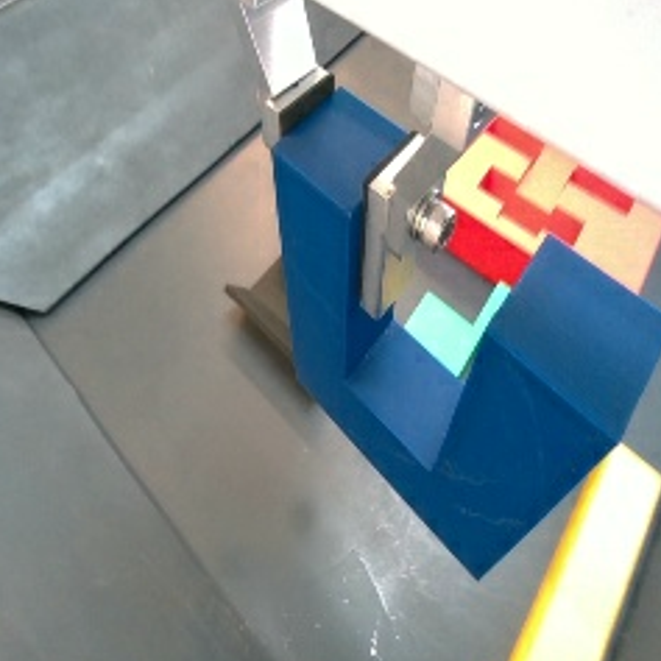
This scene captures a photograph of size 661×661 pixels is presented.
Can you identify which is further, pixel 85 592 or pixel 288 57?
pixel 85 592

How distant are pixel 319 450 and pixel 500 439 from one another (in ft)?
0.946

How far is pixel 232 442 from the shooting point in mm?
394

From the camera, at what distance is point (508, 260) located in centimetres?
44.7

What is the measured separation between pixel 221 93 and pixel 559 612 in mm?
544

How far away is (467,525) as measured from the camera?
0.512 feet

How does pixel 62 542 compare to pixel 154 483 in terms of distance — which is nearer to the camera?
pixel 62 542

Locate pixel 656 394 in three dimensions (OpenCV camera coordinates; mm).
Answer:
(312, 46, 421)

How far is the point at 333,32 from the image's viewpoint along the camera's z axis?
651 millimetres

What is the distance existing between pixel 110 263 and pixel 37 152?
0.108m

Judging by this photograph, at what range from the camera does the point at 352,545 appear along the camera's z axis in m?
0.358

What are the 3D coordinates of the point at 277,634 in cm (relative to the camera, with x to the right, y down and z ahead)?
(-4.1, 17.5, 32.8)

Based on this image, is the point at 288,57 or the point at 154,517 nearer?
the point at 288,57

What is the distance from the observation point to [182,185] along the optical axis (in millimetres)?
528

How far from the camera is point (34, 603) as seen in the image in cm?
25.6

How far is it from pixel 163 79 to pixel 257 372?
11.90 inches

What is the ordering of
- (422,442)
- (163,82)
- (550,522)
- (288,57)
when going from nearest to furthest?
(288,57) → (422,442) → (550,522) → (163,82)

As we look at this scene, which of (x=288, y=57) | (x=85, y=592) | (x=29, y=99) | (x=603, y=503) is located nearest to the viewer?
(x=288, y=57)

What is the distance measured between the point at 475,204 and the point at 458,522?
344 mm

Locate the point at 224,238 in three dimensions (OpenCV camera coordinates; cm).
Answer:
(-12.3, -8.0, 50.1)

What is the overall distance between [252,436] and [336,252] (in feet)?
0.963

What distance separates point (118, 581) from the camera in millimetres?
295

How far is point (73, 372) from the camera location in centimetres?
42.3
